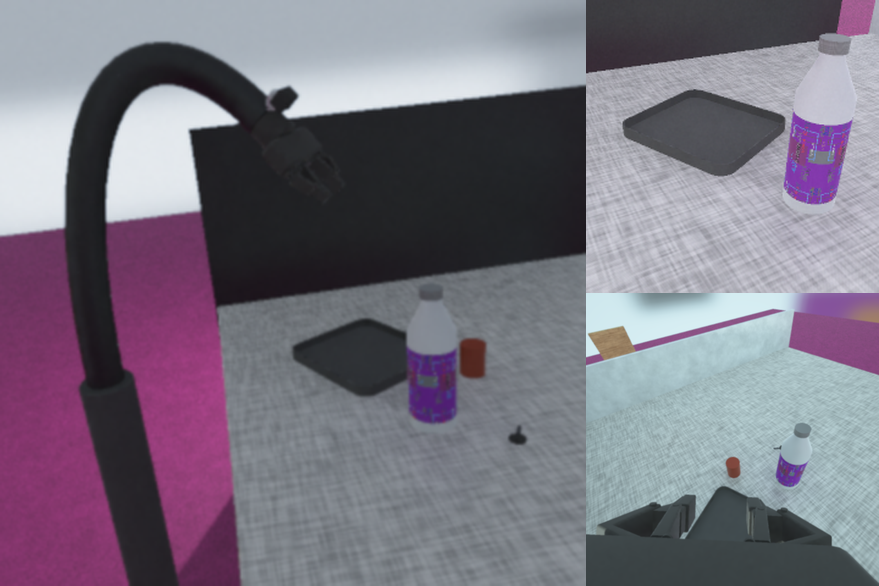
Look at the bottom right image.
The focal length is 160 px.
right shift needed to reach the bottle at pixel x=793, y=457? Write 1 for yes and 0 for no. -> 1
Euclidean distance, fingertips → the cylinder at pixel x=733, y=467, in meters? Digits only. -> 0.30
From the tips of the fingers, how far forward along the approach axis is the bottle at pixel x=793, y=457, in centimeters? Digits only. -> 21
